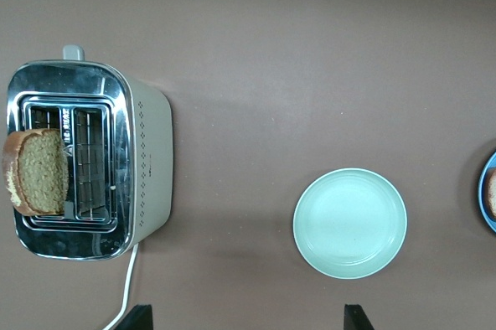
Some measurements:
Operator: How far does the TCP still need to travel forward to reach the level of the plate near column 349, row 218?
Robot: Something like 16.4 inches.
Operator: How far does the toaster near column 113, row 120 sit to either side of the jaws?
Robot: That's 7.0 inches to the left.
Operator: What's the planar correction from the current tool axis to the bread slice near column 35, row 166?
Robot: The in-plane displacement from the gripper axis to the bread slice near column 35, row 166 amounts to 10.3 inches to the left and 2.7 inches up.
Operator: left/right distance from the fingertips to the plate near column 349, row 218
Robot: Roughly 6.0 inches to the right for the plate near column 349, row 218.
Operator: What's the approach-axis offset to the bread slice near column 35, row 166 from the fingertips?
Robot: Close to 8.5 inches.
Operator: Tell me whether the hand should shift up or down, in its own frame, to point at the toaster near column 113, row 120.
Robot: For pointing at the toaster near column 113, row 120, the required vertical shift in the gripper's own frame is up.
